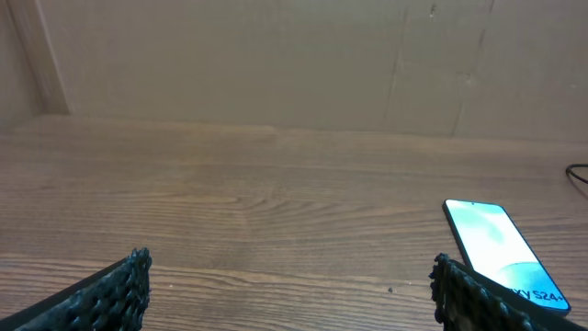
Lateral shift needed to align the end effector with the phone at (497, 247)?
My estimate is 22.8 centimeters to the right.
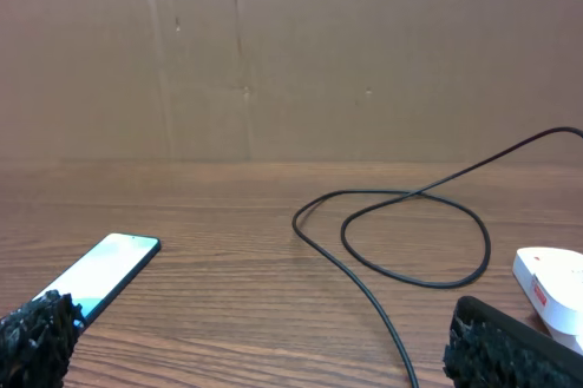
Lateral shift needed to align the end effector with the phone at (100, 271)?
My estimate is 17.7 centimeters to the left.
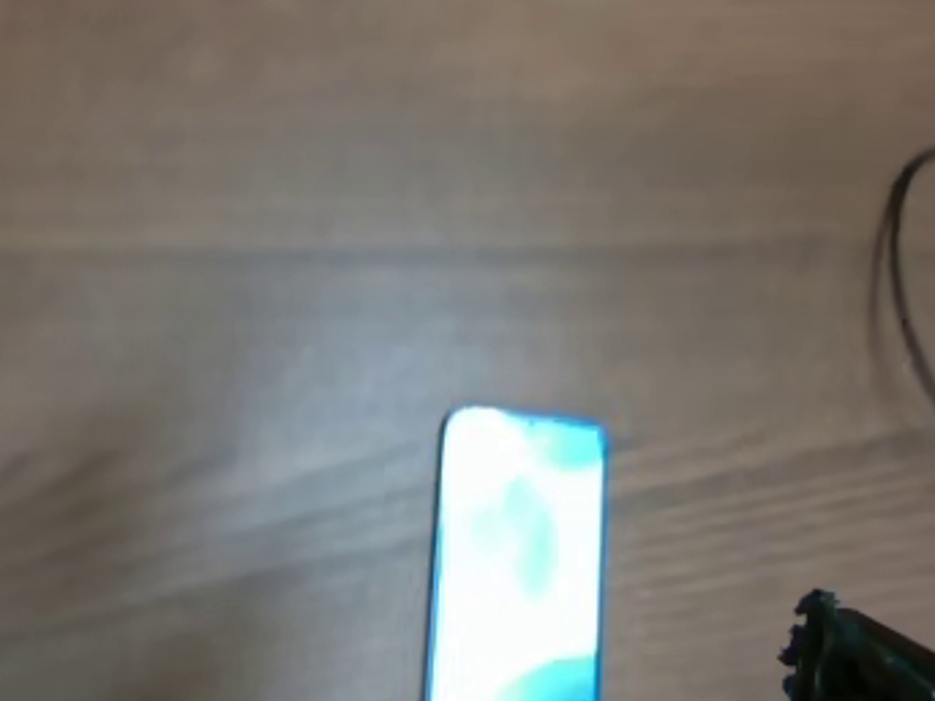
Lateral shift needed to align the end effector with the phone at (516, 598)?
My estimate is 5.9 centimeters to the right.
